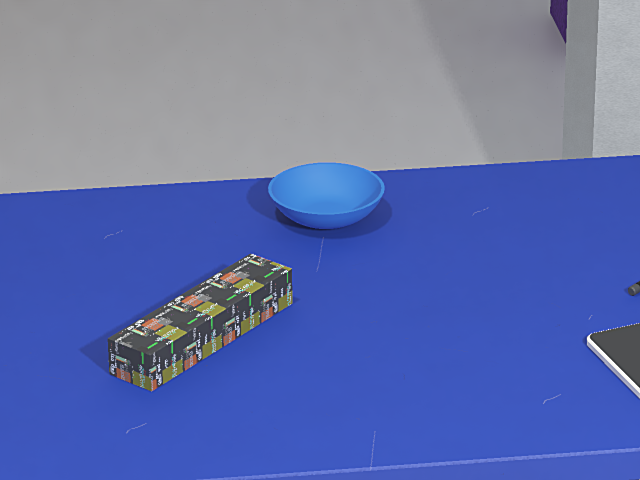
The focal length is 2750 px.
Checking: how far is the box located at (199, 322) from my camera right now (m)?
2.3 m.
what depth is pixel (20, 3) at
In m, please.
5.1 m.
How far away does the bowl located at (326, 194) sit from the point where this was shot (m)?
2.6 m.
